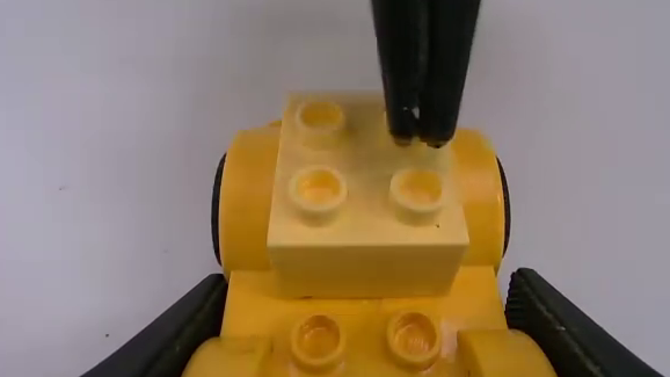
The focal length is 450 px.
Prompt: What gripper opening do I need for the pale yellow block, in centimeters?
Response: 3.0

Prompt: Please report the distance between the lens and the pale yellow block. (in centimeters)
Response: 6.9

